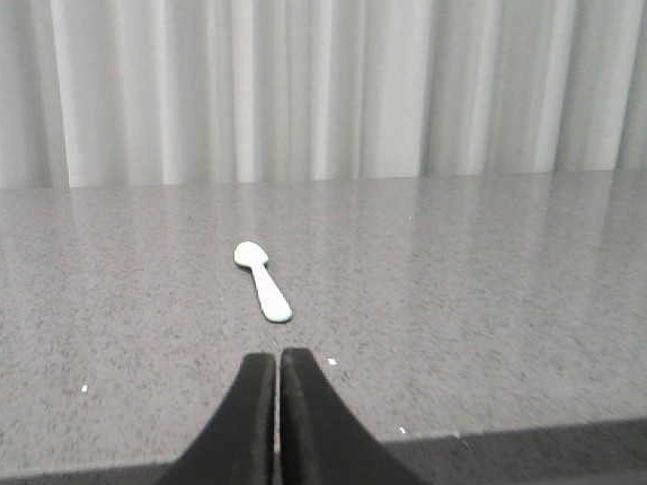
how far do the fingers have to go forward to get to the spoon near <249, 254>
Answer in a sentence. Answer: The remaining forward travel before the fingers are even with the spoon near <249, 254> is 40.0 cm.
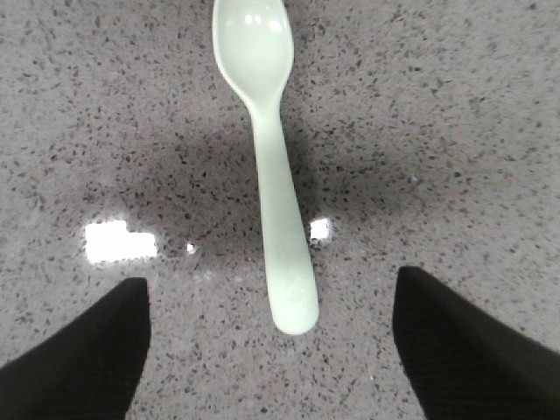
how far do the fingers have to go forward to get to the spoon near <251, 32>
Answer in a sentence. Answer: The remaining forward travel before the fingers are even with the spoon near <251, 32> is 8.6 cm.
